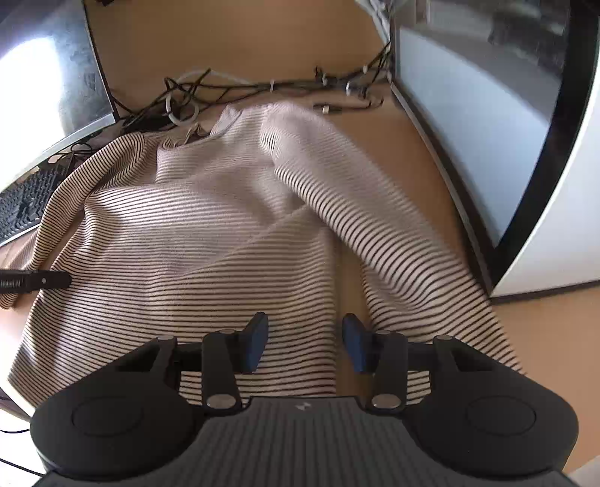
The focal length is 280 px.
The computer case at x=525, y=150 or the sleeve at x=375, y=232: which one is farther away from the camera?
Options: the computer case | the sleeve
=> the sleeve
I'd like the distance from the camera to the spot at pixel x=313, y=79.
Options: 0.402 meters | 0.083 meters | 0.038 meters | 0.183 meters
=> 0.402 meters
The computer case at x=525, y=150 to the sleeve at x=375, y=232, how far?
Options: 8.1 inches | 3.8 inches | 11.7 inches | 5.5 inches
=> 3.8 inches
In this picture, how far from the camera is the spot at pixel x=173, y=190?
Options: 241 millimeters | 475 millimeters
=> 241 millimeters
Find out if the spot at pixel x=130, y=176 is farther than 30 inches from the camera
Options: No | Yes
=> No
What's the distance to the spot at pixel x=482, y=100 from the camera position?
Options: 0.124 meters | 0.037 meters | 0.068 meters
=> 0.124 meters
